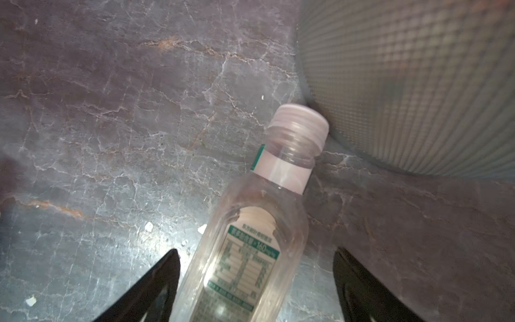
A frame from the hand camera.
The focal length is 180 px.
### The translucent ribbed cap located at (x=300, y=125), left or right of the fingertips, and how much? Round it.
Right 3 centimetres

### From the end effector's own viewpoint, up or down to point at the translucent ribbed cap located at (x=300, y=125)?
Up

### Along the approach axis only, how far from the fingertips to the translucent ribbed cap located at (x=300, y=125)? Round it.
5 centimetres

